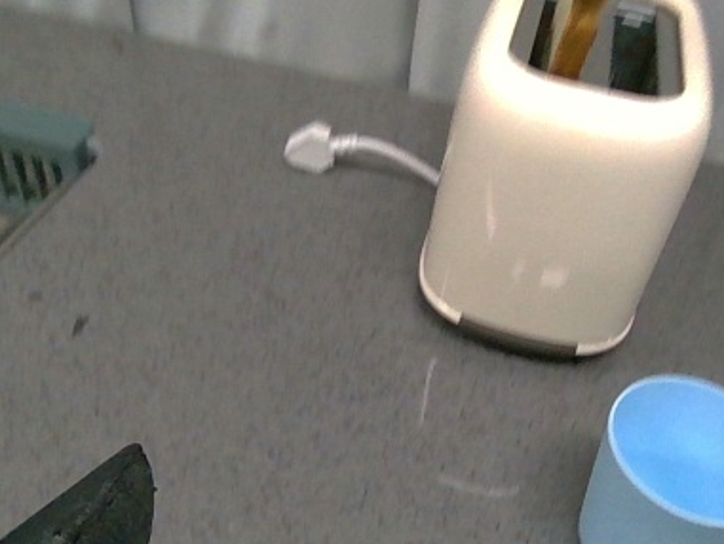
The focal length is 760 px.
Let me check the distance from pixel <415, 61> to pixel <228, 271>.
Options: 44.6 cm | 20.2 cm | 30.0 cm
30.0 cm
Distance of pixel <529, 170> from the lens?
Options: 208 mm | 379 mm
379 mm
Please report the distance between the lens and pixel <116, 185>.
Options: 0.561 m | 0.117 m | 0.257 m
0.561 m
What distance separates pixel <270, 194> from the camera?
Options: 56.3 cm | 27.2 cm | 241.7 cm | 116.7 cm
56.3 cm
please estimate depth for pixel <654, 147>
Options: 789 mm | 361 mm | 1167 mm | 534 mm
361 mm
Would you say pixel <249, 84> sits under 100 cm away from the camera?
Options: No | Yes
Yes
